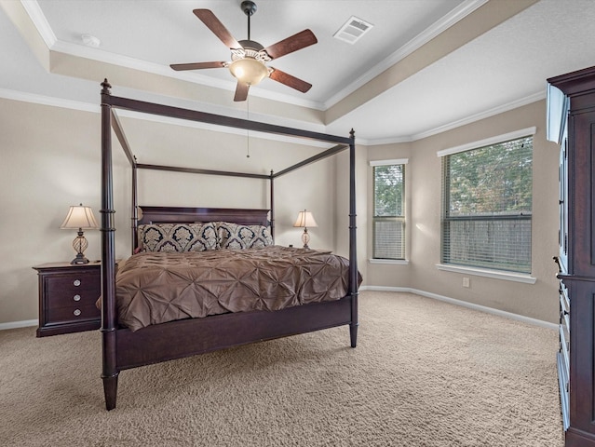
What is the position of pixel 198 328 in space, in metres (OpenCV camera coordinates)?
(-0.66, 0.70, 1.88)

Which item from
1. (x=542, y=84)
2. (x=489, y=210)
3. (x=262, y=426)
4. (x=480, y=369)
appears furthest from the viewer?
(x=489, y=210)

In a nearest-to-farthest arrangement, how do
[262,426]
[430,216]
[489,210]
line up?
[262,426] < [489,210] < [430,216]

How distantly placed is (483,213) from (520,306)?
1.19 metres

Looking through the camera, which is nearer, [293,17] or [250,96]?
[293,17]

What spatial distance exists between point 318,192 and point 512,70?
2937 millimetres

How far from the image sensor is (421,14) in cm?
234

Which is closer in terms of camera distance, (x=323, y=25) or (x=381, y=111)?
(x=323, y=25)

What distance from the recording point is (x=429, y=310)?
145 inches

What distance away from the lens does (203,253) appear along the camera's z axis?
9.86 ft

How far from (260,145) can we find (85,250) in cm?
271

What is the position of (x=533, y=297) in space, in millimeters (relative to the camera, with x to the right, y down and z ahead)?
(2663, 836, 3201)

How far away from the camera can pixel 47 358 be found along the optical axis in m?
2.36

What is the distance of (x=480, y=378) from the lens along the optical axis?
204 centimetres

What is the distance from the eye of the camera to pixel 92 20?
95.7 inches

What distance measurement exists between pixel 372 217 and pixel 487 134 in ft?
6.52

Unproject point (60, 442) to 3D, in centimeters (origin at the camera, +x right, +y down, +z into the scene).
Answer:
(-120, 110, 142)

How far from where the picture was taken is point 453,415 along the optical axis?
1.63 metres

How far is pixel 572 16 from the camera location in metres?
1.94

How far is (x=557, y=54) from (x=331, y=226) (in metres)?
3.40

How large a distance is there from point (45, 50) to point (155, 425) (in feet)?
10.9

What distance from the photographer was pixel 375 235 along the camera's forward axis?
4901mm

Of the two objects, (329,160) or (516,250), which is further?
(329,160)
